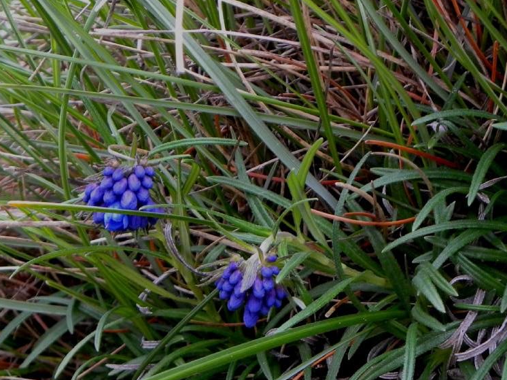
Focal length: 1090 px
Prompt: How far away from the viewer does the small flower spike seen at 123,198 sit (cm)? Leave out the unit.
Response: 42.3

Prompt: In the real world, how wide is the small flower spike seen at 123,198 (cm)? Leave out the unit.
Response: 2.8

